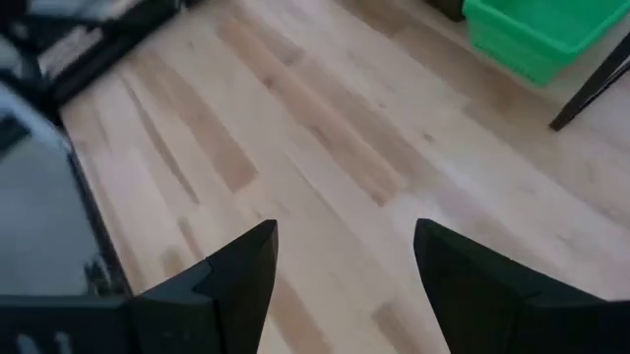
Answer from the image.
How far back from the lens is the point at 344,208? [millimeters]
388 millimeters
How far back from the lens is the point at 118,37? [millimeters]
629 millimeters
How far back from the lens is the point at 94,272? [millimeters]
436 millimeters
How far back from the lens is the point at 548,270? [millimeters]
308 millimeters
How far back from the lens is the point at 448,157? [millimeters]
378 millimeters
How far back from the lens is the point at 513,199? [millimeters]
341 millimeters
